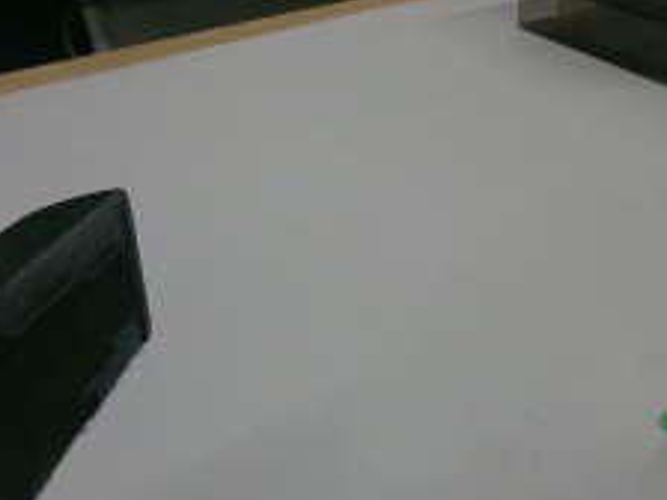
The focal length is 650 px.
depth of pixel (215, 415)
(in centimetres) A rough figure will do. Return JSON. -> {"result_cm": 19}
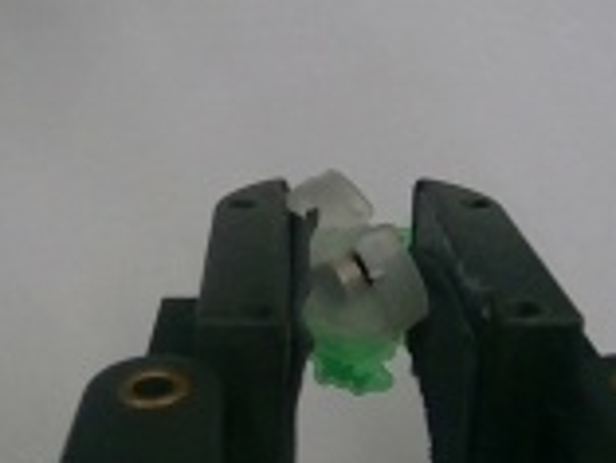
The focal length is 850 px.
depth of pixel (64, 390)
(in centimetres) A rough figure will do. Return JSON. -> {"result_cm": 17}
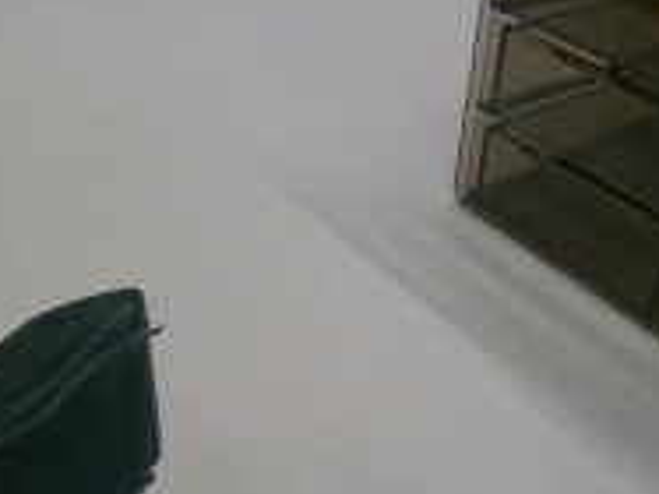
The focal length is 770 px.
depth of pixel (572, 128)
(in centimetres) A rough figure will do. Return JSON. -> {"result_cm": 22}
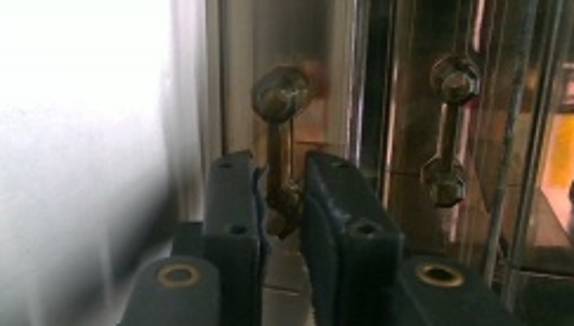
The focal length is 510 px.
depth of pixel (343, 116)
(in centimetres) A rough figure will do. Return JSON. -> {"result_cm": 11}
